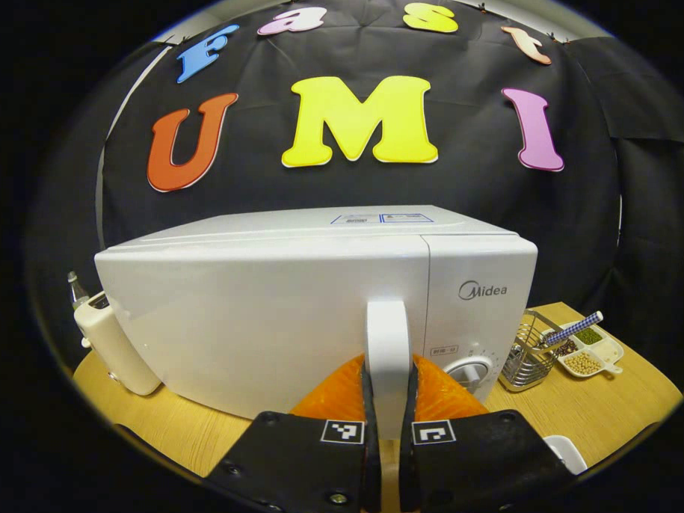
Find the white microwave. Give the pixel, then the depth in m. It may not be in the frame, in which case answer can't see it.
(276, 307), 0.12 m

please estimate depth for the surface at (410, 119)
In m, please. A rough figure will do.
Around 0.43 m.

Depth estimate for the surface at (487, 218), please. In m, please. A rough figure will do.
Around 0.44 m.

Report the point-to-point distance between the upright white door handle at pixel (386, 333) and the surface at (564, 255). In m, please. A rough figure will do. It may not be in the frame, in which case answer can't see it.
Around 0.64 m.

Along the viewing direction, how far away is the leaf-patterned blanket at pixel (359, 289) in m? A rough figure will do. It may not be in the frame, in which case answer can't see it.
can't see it

